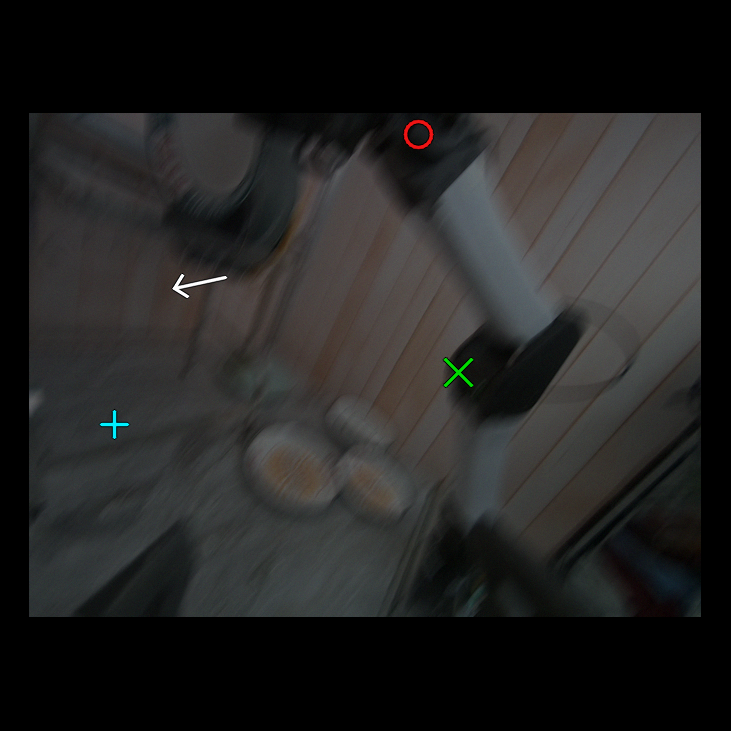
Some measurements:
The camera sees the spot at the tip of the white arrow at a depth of 65.5 centimeters.
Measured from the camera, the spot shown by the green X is 40.0 centimeters away.
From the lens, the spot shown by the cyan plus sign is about 41.2 centimeters away.
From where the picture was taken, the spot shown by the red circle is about 22.3 centimeters away.
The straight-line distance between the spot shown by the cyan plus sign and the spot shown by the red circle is 54.7 centimeters.
